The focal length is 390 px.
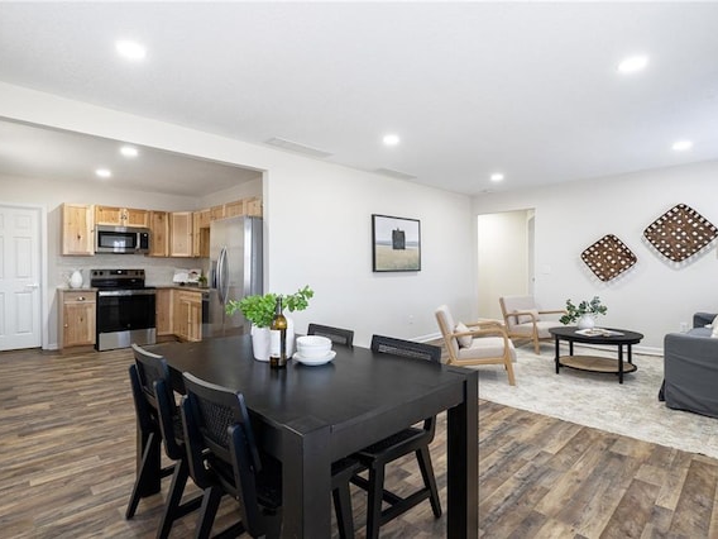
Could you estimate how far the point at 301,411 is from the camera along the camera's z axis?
1.27m

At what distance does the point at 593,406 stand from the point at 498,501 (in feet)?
6.26

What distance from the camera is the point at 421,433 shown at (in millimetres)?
1821

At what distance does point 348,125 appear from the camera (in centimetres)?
372

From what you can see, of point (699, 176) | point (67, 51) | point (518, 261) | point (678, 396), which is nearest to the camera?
point (67, 51)

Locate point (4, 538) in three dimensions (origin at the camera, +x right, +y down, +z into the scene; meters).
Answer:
(-1.65, 1.25, 1.80)

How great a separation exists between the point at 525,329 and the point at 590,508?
12.1 ft

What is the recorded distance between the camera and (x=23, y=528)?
1.88 metres

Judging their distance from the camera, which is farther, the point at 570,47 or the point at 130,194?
the point at 130,194

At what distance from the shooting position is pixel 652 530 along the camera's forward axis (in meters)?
1.85

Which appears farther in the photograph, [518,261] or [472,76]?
[518,261]

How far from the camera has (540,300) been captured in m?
6.57

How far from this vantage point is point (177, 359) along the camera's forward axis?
6.49 feet

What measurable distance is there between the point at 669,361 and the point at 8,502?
4769 millimetres

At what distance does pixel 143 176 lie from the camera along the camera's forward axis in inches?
220

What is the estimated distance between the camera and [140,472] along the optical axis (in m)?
2.00

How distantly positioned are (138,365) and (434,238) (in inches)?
213

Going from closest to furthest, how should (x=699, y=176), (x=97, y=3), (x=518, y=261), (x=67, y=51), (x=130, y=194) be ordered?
(x=97, y=3) < (x=67, y=51) < (x=699, y=176) < (x=130, y=194) < (x=518, y=261)

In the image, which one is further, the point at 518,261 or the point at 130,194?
the point at 518,261

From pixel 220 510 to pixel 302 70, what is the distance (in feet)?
8.92

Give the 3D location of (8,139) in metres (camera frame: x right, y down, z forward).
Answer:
(-3.69, -1.36, 4.07)

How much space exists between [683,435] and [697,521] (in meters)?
1.19

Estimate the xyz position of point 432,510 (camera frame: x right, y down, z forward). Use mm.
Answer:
(375, 1222, 1983)
